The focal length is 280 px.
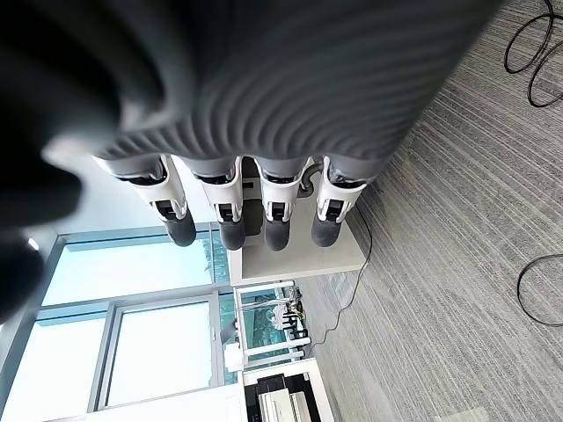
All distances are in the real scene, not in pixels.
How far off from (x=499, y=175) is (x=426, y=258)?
1.008ft

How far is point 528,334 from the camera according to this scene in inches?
22.24

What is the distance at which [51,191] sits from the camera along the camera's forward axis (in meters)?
0.062

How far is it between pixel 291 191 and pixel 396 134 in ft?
0.212

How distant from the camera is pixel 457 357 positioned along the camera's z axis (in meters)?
0.738

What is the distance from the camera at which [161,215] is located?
136 millimetres

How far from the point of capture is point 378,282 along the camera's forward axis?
3.608 ft

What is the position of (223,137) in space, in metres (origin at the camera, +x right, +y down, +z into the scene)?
(-0.010, -0.020, 0.064)

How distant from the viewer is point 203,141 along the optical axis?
0.212 ft

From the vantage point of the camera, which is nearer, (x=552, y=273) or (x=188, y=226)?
(x=188, y=226)

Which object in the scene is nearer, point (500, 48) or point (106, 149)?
point (106, 149)

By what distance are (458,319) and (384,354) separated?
430 millimetres

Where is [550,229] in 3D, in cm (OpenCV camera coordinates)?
(53.5, 0.7, 52.1)

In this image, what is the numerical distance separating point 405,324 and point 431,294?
183mm

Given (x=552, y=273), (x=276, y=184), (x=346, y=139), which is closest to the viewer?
(x=346, y=139)

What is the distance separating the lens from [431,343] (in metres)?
0.828

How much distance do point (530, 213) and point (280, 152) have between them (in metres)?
0.715

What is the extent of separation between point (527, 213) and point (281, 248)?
0.644 meters

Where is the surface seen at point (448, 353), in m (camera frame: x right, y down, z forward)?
(0.498, 0.354, 0.768)

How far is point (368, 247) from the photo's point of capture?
3.858 feet

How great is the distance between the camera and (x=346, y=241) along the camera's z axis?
1.196 metres

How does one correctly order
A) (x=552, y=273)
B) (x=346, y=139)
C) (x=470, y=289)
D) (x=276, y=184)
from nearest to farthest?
(x=346, y=139) < (x=276, y=184) < (x=552, y=273) < (x=470, y=289)

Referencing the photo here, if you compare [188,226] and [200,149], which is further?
[188,226]
